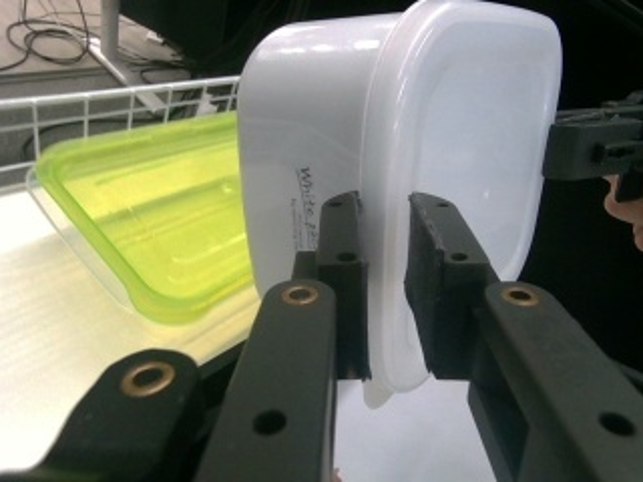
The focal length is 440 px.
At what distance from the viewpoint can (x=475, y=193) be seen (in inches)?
7.16

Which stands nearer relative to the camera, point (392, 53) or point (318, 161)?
point (392, 53)

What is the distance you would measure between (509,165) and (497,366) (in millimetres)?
137

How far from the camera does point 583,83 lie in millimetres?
1070

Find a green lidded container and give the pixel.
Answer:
(145, 215)

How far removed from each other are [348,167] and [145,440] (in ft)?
0.339

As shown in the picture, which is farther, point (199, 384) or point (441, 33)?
point (441, 33)

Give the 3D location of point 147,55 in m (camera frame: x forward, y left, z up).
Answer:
(2.131, 0.825, 0.889)

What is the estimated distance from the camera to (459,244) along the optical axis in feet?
0.283

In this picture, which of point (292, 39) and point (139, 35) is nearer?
point (292, 39)

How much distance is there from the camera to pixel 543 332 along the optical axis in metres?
0.065

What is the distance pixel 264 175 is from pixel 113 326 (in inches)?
4.79

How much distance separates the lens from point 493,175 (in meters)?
0.184

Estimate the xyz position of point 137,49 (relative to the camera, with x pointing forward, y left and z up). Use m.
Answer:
(2.136, 0.874, 0.919)

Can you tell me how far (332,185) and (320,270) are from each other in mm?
70

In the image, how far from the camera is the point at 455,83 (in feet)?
0.511

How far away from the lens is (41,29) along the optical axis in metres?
1.884

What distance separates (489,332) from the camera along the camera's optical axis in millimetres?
73
